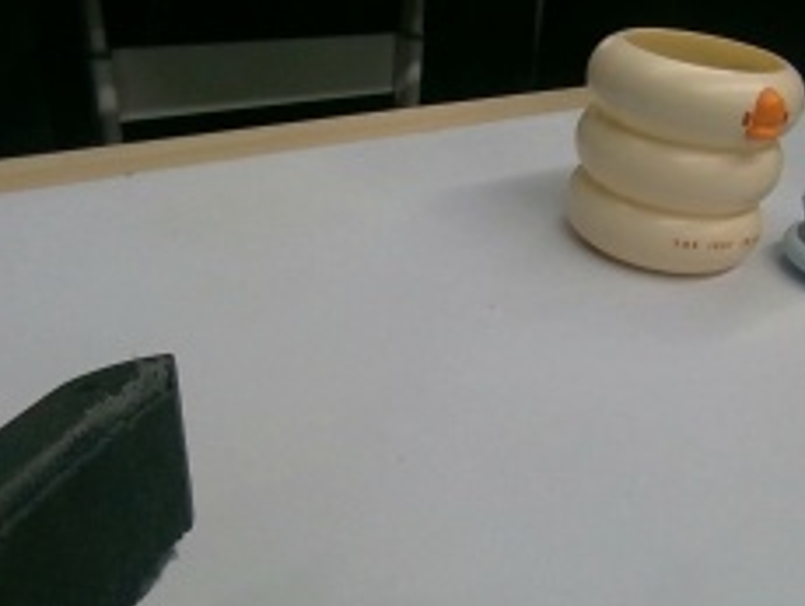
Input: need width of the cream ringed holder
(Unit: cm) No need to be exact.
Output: 10
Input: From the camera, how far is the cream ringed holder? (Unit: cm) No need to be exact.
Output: 34
